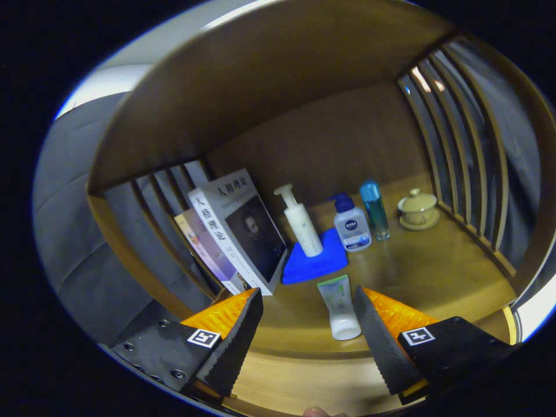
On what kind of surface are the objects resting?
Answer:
The objects are resting on a wooden shelf.
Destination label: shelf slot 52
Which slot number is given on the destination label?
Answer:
Slot 52
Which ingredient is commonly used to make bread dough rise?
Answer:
Yeast
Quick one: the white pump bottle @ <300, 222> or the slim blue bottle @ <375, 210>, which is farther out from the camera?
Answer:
The white pump bottle
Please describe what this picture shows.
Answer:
A robotic gripper with two jaws faces a wooden shelf holding books, several toiletry containers, a blue cloth-like square and a small lidded vessel.
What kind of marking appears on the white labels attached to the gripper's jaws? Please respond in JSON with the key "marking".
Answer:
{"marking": "black and white square fiducial pattern"}
